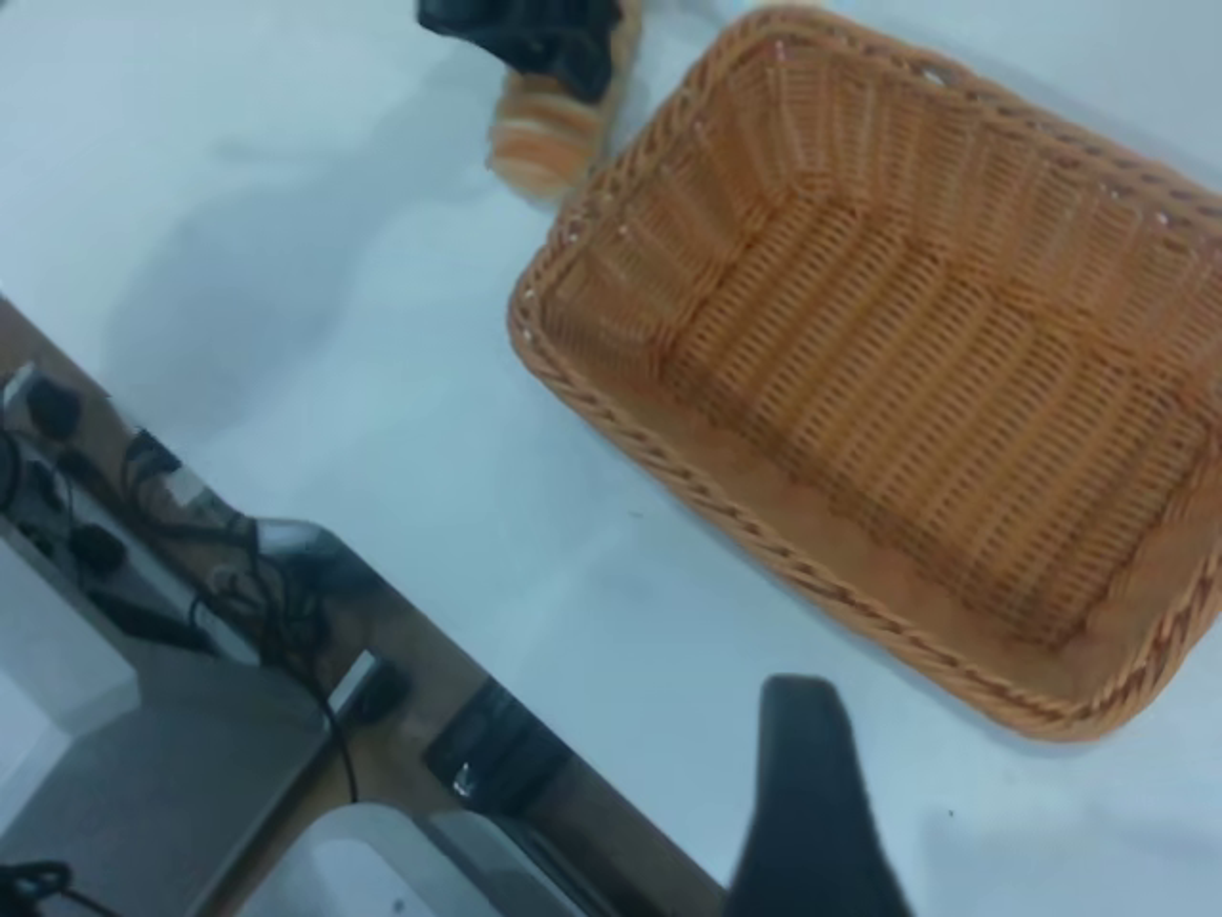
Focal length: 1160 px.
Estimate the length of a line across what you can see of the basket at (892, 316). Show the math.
Actual size ≈ 21.3 cm
Edge pixels: (783, 577), (1071, 127)
Size in the image = √((1071 − 783)² + (577 − 127)²) = 534 px
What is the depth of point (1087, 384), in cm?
50.9
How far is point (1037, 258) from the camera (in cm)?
50.6
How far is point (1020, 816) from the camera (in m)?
0.484
